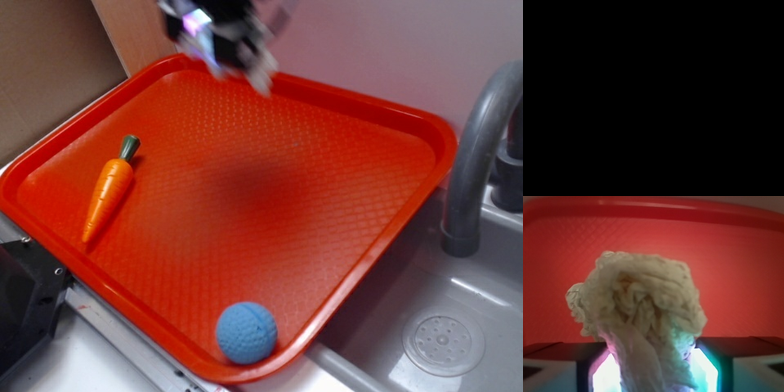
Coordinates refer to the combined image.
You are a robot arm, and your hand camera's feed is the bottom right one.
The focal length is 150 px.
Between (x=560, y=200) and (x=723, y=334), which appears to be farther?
(x=723, y=334)

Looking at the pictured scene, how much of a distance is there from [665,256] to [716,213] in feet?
0.269

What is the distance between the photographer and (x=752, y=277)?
204mm

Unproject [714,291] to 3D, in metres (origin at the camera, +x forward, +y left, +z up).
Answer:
(0.199, -0.081, 0.004)

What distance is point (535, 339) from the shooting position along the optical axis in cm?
17.9

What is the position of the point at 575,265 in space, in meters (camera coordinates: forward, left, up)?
(0.176, 0.093, 0.034)

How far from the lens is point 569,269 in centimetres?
17.6

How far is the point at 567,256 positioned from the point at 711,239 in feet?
0.585

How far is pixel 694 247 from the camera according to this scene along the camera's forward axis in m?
0.190

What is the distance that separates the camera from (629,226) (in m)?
0.178

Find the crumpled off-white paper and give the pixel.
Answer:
(639, 322)

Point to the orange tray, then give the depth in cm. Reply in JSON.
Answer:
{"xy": [742, 253], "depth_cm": 19.8}

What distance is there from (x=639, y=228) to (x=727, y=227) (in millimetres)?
114

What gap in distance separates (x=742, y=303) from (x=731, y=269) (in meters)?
0.051

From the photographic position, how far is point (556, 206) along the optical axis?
157mm

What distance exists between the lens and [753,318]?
8.27 inches

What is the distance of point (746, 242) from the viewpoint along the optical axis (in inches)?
7.76
